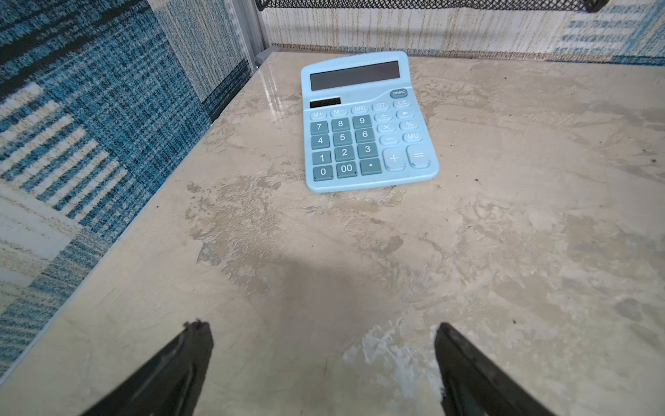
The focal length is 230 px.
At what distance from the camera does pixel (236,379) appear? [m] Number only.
0.143
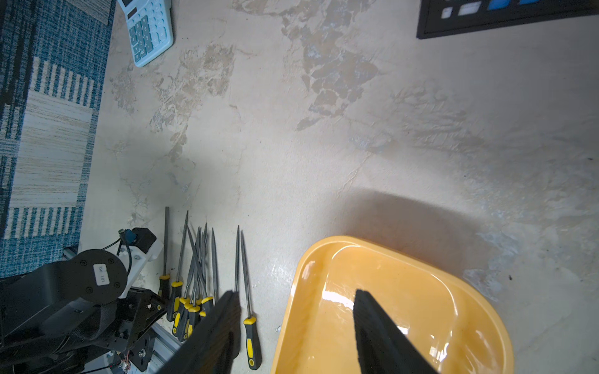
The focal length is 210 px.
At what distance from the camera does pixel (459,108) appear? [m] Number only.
0.214
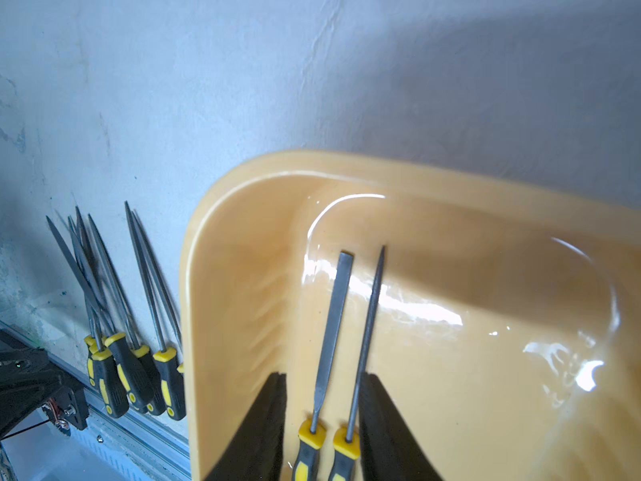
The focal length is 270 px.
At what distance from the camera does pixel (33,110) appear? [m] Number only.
0.217
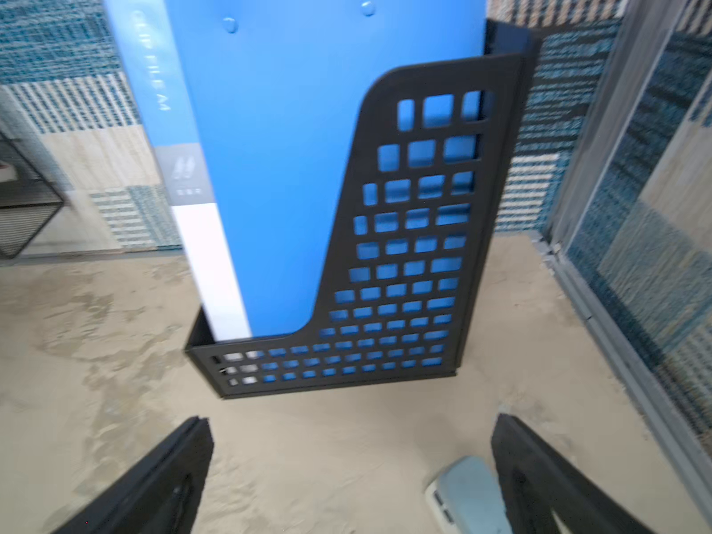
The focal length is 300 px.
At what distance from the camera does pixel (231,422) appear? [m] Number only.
0.309
